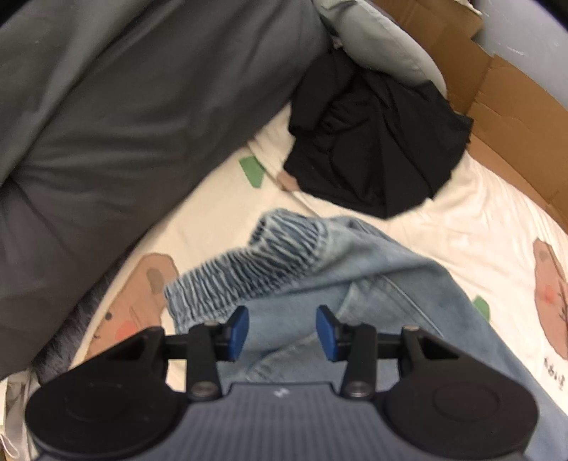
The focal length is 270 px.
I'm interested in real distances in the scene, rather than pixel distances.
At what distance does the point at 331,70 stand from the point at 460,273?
0.32 m

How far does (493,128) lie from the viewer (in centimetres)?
40.7

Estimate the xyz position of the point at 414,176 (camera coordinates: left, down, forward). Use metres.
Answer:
(-0.172, -0.093, 0.302)

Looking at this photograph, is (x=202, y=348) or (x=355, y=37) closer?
(x=202, y=348)

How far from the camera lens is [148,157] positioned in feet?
0.84

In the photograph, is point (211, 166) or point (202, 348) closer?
point (202, 348)

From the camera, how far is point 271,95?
30.8cm

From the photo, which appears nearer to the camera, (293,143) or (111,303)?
(111,303)

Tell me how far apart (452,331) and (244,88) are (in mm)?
365

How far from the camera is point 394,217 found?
0.994 feet

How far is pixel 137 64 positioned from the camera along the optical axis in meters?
0.18

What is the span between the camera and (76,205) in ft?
0.70

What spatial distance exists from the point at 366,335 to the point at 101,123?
28.3 cm

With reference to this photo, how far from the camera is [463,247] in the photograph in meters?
0.29

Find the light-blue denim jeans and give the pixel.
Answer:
[373, 284]

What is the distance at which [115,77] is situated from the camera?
0.584 ft

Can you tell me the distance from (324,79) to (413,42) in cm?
15.2

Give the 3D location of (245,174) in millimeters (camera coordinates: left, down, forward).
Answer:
(50, -101, 348)
